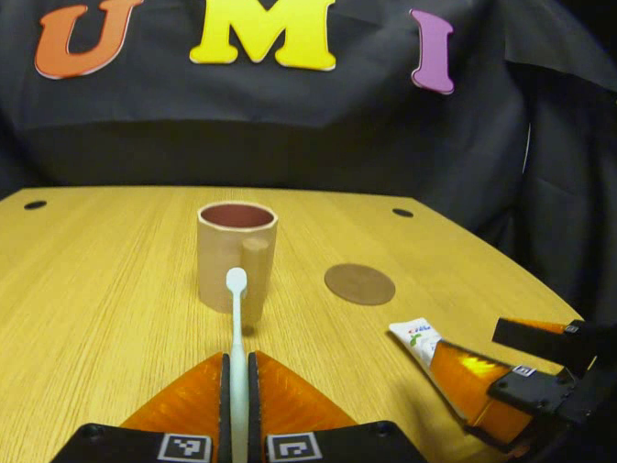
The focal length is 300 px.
The real-world distance between the point at (362, 68) and the point at (252, 310) is approximately 26.0 inches.
The real-world distance between the point at (440, 80) and the point at (309, 131) is approximately 16.6 inches.
The real-world distance between the point at (353, 259) and the point at (160, 229) is approximately 10.9 inches.
Between the point at (160, 229) and the point at (378, 358), the one more in the foreground is the point at (378, 358).
The point at (353, 259) appears at a camera distance of 15.5 inches.
Measured from the camera, the point at (362, 68) is 23.5 inches away.
Looking through the camera, the point at (252, 310) is about 8.8 inches away.
Looking through the camera, the point at (440, 80) is about 25.0 inches away.
